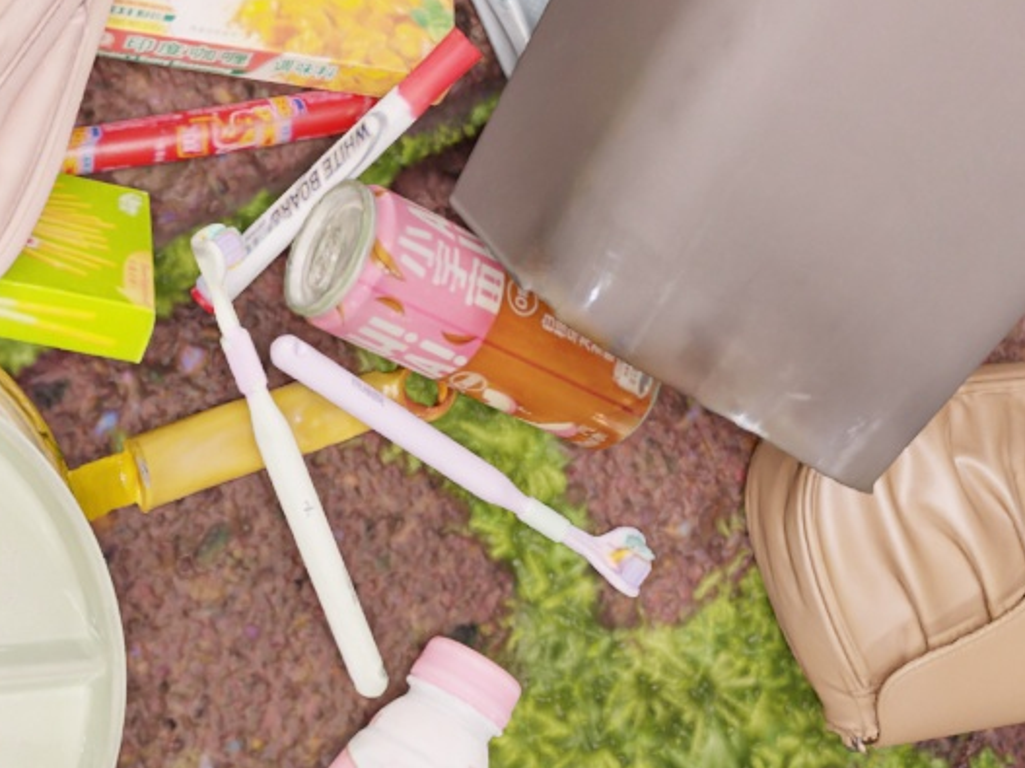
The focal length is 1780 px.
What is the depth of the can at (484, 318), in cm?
68.6
